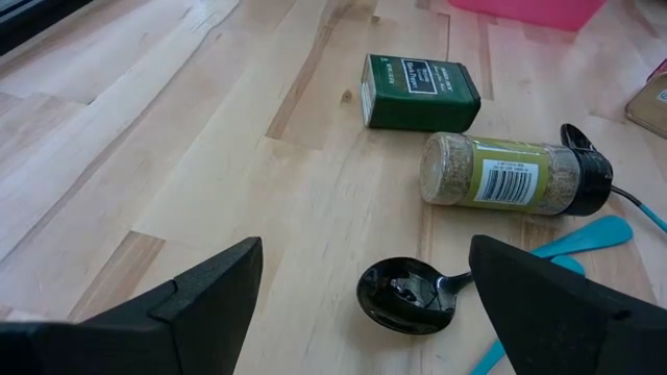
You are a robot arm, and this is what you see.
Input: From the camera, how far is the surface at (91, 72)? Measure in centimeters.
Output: Its depth is about 26.9 centimeters.
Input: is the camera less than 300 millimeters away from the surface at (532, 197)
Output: Yes.
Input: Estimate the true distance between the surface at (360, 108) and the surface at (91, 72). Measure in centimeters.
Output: Around 21.9 centimeters, point to point.
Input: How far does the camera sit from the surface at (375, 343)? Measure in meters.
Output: Estimated at 0.167 meters.
